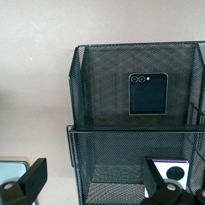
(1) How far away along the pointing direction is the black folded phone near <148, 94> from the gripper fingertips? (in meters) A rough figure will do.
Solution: 0.15 m
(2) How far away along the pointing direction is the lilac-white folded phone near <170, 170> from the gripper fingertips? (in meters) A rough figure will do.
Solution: 0.12 m
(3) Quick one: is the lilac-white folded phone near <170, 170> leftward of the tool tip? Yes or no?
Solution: no
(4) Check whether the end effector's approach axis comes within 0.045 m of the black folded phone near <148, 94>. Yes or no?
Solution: no
